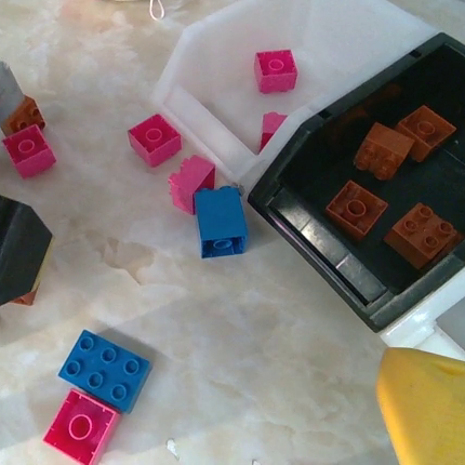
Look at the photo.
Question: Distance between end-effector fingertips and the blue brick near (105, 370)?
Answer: Distance from the claw tips to the blue brick near (105, 370) is estimated at 7.1 inches.

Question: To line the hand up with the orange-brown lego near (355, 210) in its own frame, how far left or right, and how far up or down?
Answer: Aligning the claw with the orange-brown lego near (355, 210) in gripper coordinates takes 5.1 inches to the right and 2.4 inches down.

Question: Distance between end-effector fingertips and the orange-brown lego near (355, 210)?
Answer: Distance from the claw tips to the orange-brown lego near (355, 210) is estimated at 9.8 inches.

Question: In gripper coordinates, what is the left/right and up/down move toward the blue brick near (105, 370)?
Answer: Aligning the claw with the blue brick near (105, 370) in the gripper's own frame takes 1.7 inches to the left and 5.0 inches down.

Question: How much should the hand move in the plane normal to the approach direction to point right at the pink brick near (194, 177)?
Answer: To center the pink brick near (194, 177) on the tool axis, the gripper moves 0.6 inches to the right and 1.7 inches down.

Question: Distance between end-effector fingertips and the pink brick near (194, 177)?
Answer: Distance from the claw tips to the pink brick near (194, 177) is estimated at 8.9 inches.

